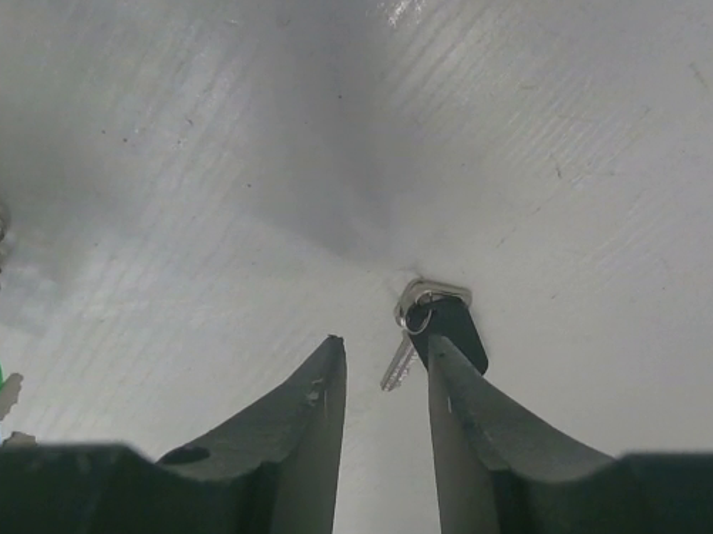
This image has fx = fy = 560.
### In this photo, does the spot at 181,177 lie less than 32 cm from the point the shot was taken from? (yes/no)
yes

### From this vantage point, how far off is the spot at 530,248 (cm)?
Roughly 17.4 cm.

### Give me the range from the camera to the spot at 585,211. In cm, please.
It's roughly 16.8 cm from the lens.

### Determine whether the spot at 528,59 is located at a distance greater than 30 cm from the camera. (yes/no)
no

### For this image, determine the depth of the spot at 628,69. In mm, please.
Maybe 141 mm.

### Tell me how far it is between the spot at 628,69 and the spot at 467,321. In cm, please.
It's about 8.9 cm.

